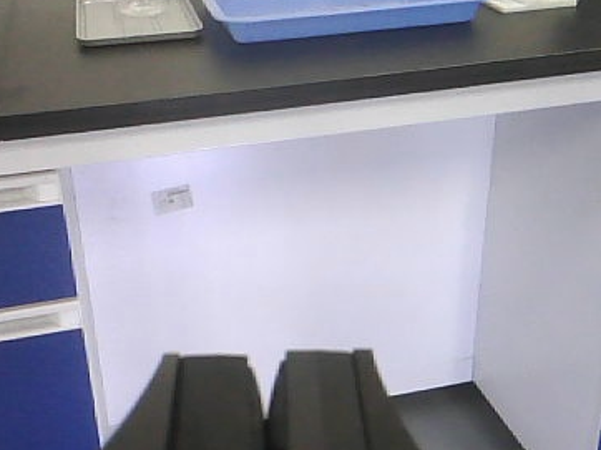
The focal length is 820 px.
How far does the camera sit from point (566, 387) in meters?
1.23

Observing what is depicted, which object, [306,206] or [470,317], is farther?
[470,317]

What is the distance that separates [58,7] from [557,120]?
2.275 ft

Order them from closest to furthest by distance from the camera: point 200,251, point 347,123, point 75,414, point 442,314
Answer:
point 347,123, point 75,414, point 200,251, point 442,314

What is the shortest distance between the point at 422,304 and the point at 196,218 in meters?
0.45

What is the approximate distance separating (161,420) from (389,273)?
4.247ft

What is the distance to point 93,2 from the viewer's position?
1.08 metres

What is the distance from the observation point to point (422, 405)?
149.6cm

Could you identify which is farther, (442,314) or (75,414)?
(442,314)

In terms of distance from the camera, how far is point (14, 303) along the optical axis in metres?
0.82

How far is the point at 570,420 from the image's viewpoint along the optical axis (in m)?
1.24

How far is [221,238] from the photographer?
1.26 meters

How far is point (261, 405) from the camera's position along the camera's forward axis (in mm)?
111

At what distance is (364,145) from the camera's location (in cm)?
126.1

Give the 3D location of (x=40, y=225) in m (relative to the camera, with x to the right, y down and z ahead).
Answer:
(-0.256, 0.000, 0.794)

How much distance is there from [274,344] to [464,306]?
346 millimetres

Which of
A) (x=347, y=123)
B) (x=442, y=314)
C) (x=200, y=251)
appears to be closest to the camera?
(x=347, y=123)

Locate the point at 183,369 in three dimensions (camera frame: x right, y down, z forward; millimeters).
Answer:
(-17, 21, 116)

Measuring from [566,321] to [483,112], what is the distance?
46.1cm

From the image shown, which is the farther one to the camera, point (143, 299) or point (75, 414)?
point (143, 299)

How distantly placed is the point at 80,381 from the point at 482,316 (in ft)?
2.62

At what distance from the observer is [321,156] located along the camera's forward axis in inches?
49.10

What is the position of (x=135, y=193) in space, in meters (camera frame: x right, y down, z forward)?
(-0.242, -0.046, 1.187)
